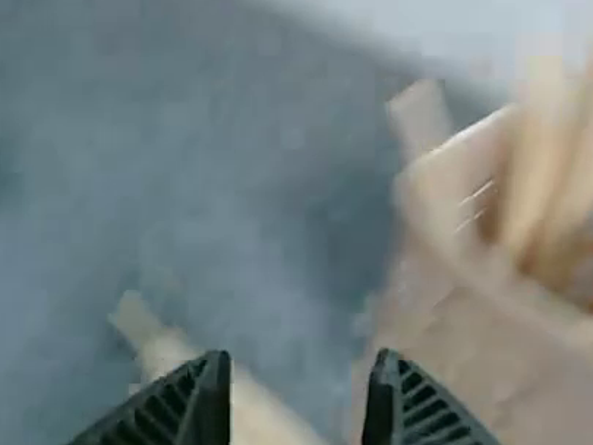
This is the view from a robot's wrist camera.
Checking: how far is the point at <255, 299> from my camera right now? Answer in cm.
about 34.3cm
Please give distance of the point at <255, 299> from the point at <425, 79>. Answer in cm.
about 23.8cm
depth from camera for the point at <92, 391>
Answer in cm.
about 29.8cm
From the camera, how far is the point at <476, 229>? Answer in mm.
about 239mm
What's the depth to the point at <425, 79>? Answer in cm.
about 49.2cm
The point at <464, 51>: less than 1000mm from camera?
yes
